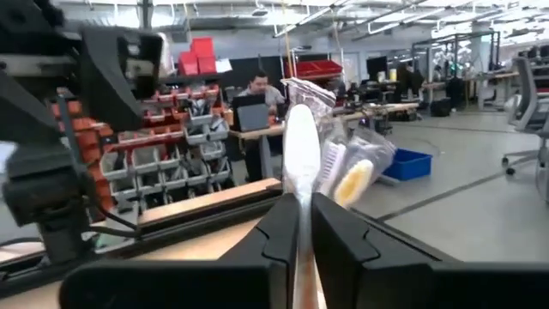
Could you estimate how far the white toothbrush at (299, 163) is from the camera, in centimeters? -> 11.0 cm.
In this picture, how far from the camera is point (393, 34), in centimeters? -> 508.7 cm.
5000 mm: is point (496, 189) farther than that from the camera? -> No.
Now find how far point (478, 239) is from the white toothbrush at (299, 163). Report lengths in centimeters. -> 209.4 cm.
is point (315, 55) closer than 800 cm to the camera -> Yes.
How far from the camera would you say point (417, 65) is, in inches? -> 201.9 in.
